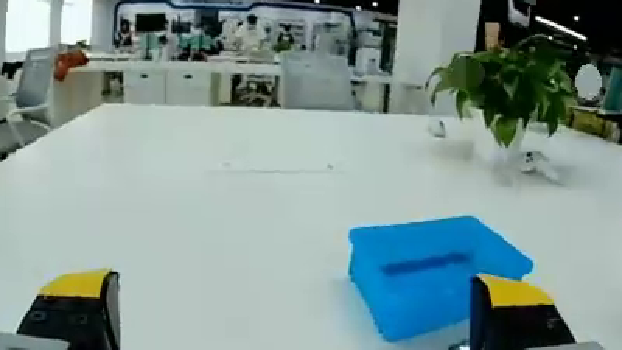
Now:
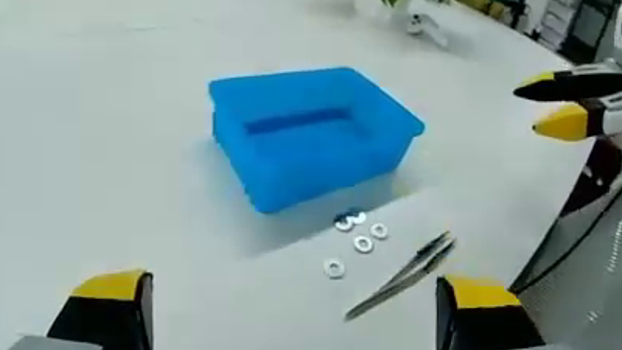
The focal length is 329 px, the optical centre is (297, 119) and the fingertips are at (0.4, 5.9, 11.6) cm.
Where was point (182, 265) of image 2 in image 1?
out of view
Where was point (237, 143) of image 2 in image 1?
[372, 283]
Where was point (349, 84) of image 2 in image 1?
[471, 231]
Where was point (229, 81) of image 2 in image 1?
[367, 229]
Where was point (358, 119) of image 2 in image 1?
[477, 261]
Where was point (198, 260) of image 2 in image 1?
out of view
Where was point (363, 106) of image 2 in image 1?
[482, 250]
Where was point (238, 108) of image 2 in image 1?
[375, 252]
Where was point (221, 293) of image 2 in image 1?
out of view
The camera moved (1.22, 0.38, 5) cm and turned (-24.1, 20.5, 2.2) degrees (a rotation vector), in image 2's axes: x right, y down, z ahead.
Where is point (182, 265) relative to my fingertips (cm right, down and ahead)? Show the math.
In image 1: out of view, so can't triangulate
Estimated depth ≈ 18.9 cm
Right of the camera ≈ -7.4 cm
Down from the camera ≈ 9.4 cm
Offset = (right, down, depth) - fingertips = (-7.4, 9.4, 18.9) - (0.4, 5.9, 11.6) = (-7.8, 3.5, 7.3) cm
Between the fingers? no
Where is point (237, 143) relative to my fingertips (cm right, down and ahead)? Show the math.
In image 1: (372, 283)
Lens distortion: too large to triangulate
Estimated depth ≈ 23.6 cm
Right of the camera = (x - centre x) × depth / focal length = (237 - 297) × 23.6 / 329 = -4.3 cm
Down from the camera = (y - centre y) × depth / focal length = (143 - 119) × 23.6 / 329 = 1.7 cm
Offset = (right, down, depth) - fingertips = (-4.3, 1.7, 23.6) - (0.4, 5.9, 11.6) = (-4.7, -4.2, 12.0) cm
Between the fingers? no
